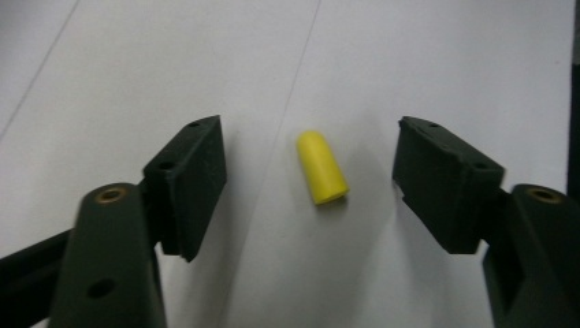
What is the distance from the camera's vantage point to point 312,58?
0.390ft

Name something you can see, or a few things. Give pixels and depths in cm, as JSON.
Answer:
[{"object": "small yellow rounded plastic cap", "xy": [322, 167], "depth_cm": 9.6}]

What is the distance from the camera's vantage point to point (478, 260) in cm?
10.4

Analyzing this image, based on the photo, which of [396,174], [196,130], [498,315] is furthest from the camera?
[396,174]

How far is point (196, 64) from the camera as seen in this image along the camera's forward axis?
115mm

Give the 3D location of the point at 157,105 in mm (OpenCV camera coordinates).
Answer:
(-49, -22, 110)

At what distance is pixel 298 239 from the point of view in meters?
0.102

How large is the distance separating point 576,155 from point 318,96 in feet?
0.342

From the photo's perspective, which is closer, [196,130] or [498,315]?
[498,315]

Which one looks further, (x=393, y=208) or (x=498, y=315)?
(x=393, y=208)

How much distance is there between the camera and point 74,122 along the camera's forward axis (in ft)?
0.349

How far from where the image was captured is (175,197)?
6.5 centimetres

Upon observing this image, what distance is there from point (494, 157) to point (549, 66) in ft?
0.169

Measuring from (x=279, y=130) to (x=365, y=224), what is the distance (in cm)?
4.6

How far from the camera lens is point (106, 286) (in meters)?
0.046

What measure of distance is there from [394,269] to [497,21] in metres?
0.117

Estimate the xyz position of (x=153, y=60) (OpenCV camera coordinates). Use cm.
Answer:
(-5.3, -4.0, 11.4)

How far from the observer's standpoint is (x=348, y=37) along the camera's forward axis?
0.401ft
